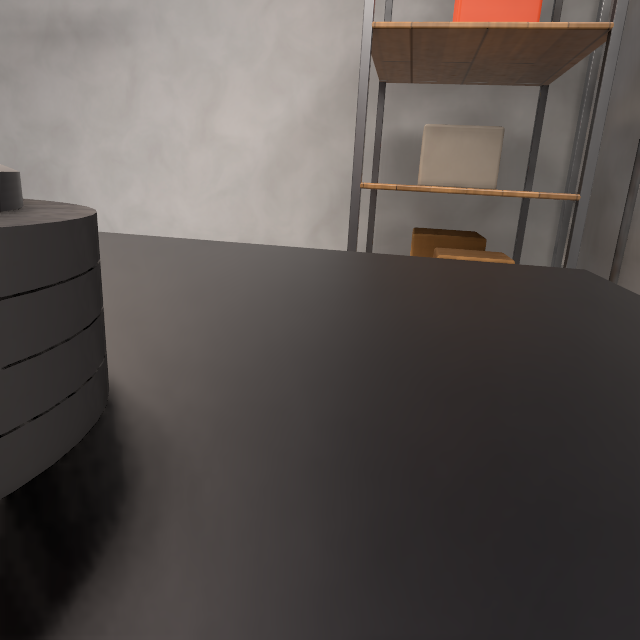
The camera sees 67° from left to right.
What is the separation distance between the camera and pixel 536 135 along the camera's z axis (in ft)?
9.055

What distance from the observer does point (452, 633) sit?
0.245m

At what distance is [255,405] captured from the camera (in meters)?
0.480

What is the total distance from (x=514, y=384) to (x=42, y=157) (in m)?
4.427

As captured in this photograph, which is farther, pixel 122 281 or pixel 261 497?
pixel 122 281

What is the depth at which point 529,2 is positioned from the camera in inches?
74.49

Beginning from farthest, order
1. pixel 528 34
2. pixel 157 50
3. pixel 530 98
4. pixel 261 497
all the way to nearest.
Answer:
pixel 157 50 > pixel 530 98 > pixel 528 34 > pixel 261 497

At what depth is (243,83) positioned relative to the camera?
3521 millimetres

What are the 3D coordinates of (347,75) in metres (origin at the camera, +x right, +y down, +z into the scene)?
(0.191, -1.703, 3.381)

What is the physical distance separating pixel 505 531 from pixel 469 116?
11.395 feet

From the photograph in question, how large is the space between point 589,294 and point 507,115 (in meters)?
2.597

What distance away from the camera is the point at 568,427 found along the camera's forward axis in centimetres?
47.0

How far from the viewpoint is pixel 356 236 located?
82.63 inches

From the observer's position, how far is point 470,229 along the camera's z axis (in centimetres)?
349.7

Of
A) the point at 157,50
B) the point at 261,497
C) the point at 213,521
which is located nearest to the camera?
the point at 213,521

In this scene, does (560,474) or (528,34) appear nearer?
(560,474)

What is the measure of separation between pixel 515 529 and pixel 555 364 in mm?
377

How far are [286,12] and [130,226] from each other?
199.1 cm

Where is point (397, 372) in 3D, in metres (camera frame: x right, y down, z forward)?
(0.093, 0.063, 0.585)

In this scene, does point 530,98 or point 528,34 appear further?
point 530,98

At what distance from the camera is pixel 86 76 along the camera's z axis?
371.6 centimetres

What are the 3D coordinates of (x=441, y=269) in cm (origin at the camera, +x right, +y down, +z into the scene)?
(33.9, -14.1, 135.5)

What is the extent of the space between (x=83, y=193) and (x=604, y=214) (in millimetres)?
3766
